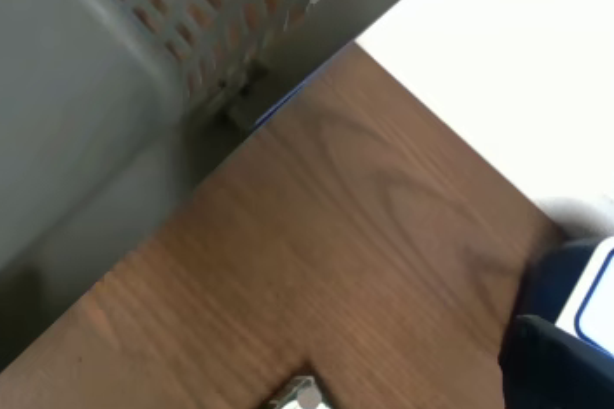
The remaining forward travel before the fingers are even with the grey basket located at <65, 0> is 35.0 cm.
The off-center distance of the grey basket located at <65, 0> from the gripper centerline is 11.8 cm to the left.
